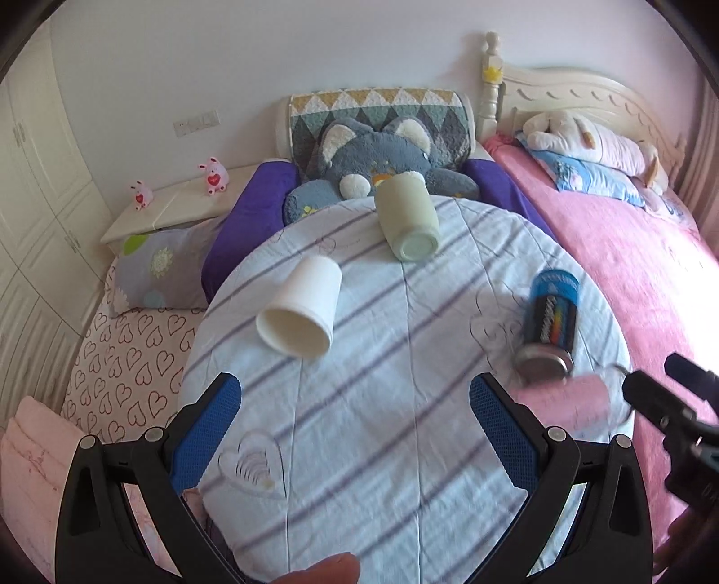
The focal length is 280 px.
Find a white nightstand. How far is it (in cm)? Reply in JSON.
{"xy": [179, 206], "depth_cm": 103.3}
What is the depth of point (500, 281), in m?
0.314
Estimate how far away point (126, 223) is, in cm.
104.3
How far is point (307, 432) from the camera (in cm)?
22.3
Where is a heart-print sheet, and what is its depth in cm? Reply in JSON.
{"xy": [130, 359], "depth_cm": 76.1}
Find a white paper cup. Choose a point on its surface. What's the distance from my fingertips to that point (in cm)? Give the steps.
Where the fingertips would meet: at (352, 367), depth ~ 13.1 cm
White paper cup: at (300, 310), depth ~ 22.4 cm
Ahead = object depth - fingertip depth = 22.4 - 13.1 = 9.3 cm
Right of the fingertips ~ -4.3 cm
Down from the fingertips ~ -2.3 cm
Distance = sqrt(ahead**2 + right**2 + down**2) = sqrt(9.3**2 + (-4.3)**2 + (-2.3)**2) = 10.5 cm
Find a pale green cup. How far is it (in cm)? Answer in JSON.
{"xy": [406, 220], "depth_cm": 31.2}
